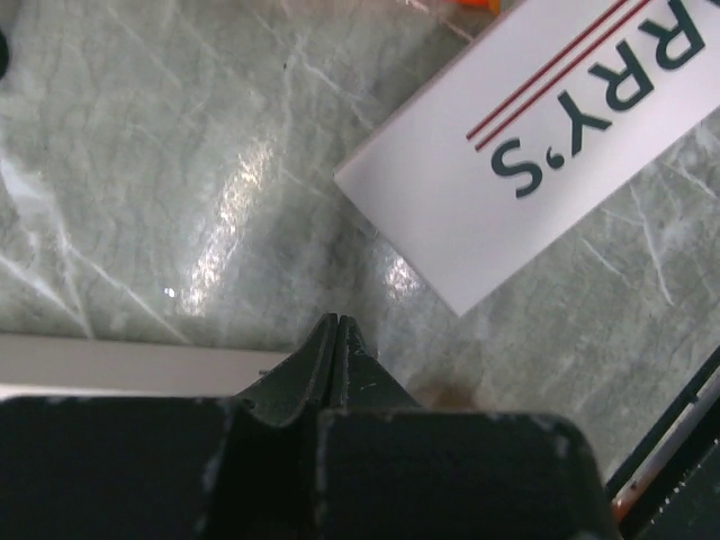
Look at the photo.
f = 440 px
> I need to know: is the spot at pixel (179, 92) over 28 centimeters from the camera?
no
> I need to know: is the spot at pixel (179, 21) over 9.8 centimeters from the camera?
yes
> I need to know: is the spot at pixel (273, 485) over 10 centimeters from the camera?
no
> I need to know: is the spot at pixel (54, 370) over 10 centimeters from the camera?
yes
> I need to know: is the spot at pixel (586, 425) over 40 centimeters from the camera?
no
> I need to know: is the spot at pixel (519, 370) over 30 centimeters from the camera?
no
